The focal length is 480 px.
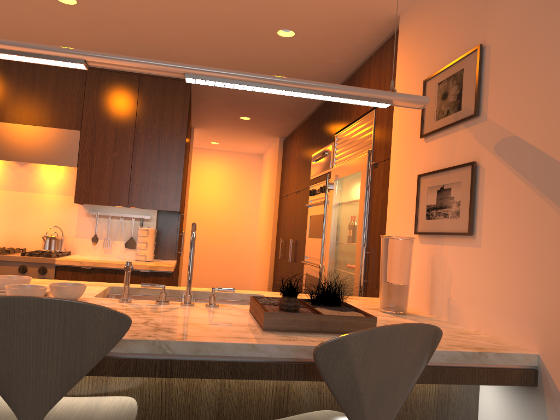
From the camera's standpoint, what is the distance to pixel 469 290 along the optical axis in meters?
1.94

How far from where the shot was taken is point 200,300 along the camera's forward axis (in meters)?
2.47

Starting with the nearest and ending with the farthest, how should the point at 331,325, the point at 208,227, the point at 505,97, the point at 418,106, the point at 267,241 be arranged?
the point at 331,325, the point at 505,97, the point at 418,106, the point at 267,241, the point at 208,227

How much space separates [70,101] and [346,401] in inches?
152

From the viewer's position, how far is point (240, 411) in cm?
166

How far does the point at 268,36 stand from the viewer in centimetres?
335

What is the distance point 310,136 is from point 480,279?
11.2 ft

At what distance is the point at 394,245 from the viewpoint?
7.15 ft

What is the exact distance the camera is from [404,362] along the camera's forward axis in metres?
1.14

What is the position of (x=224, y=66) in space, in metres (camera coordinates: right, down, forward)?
(-0.46, -1.19, 4.03)

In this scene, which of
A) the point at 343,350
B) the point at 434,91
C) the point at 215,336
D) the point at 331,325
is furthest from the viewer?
the point at 434,91

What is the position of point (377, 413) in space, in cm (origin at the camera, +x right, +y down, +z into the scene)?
(23, 47, 113)

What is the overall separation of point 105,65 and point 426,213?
1.56 m

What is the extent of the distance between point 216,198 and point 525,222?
267 inches

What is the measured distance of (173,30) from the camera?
133 inches

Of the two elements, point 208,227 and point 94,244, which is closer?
point 94,244

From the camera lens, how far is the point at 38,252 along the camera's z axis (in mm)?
3985

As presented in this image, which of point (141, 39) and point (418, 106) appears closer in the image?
point (418, 106)

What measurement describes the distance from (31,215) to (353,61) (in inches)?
122

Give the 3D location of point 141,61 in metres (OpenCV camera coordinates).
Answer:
(-0.54, -0.58, 1.88)

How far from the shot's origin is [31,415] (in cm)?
115

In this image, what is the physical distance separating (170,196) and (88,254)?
943 millimetres

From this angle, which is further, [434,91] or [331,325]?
[434,91]
